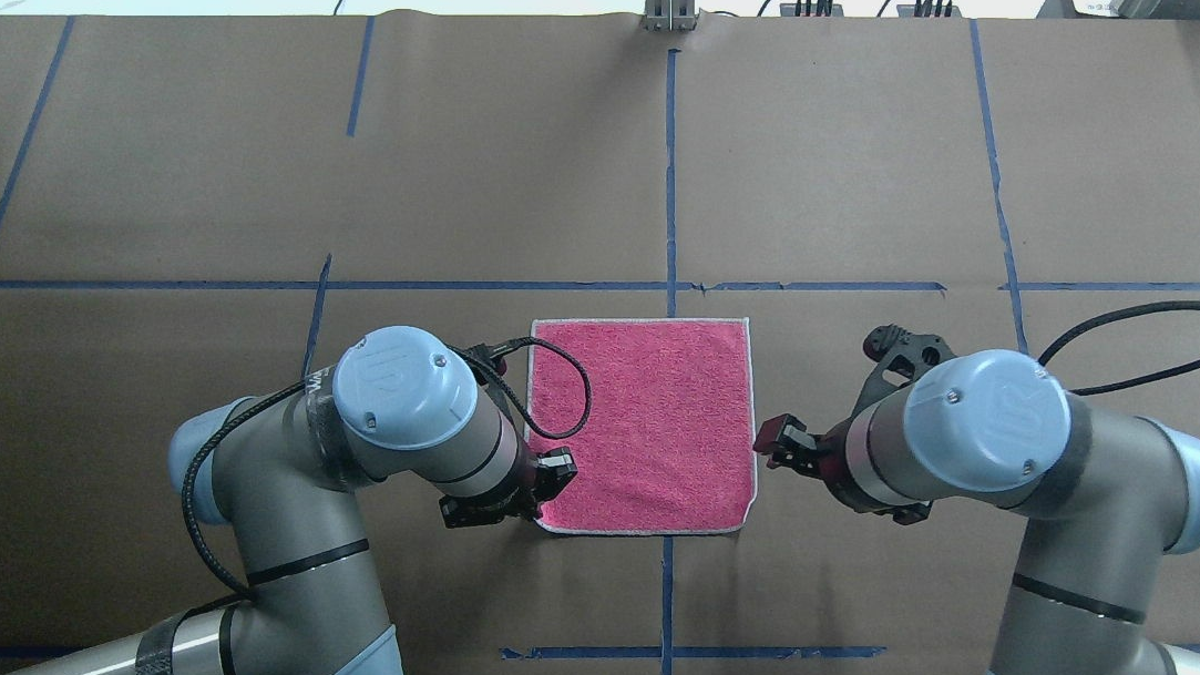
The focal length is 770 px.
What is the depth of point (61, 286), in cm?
88.9
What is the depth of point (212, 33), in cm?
102.3
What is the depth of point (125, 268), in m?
0.896
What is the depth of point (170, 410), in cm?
83.5
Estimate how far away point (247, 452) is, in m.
0.483
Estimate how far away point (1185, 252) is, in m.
0.922
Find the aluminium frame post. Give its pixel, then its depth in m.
(669, 6), 0.992 m
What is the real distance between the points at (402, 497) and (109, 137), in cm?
62.1
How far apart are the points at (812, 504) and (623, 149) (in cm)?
49.5
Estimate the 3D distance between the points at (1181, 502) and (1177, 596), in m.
0.428
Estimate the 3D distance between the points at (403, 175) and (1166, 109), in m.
0.960
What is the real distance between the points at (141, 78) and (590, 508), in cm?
81.3
